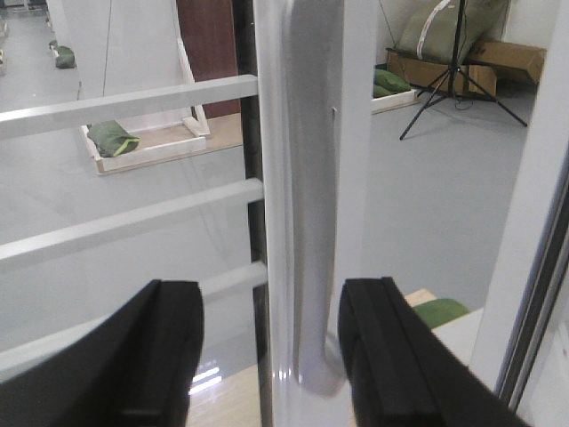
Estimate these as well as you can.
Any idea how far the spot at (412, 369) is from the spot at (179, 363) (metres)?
0.046 m
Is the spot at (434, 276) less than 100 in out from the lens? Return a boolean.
True
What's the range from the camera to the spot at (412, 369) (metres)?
0.081 m
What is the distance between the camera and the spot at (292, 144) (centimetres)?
24.7 cm
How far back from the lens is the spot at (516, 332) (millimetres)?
576 mm
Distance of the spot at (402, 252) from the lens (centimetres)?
163.7 cm
